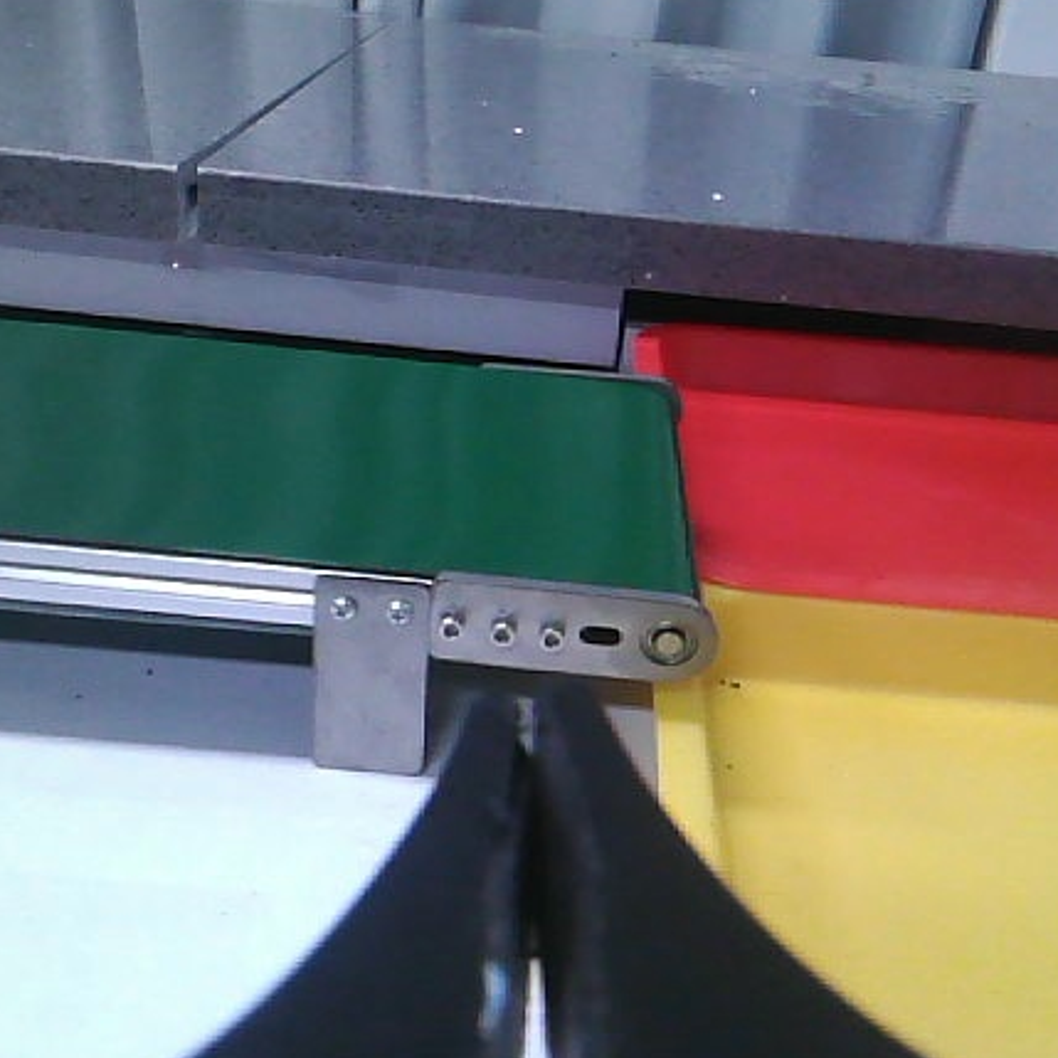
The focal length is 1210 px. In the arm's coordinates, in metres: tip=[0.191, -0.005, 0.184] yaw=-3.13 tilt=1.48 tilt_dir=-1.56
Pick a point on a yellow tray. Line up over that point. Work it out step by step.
Yellow tray: at (1029, 832)
Where the gripper would land: below the image
Gap right in the image ~ 0.149 m
Gap up in the image ~ 0.188 m
Image right, in the arm's axes = (cos(yaw), sin(yaw)) = (cos(-3.13), sin(-3.13)) = (-1.000, -0.012)
Image up, in the arm's axes = (-sin(yaw), cos(yaw)) = (0.012, -1.000)
Move = gap right * image right + gap up * image up = 0.149 * (-1.000, -0.012) + 0.188 * (0.012, -1.000) = (-0.147, -0.190) m
Goal = tip + move = (0.191, -0.005) + (-0.147, -0.190) = (0.044, -0.195) m
Distance to move = sqrt((-0.147)**2 + (-0.190)**2) = 0.240 m
Lined up before moving (within 0.02 m)? 0.240 >= 0.02, so no
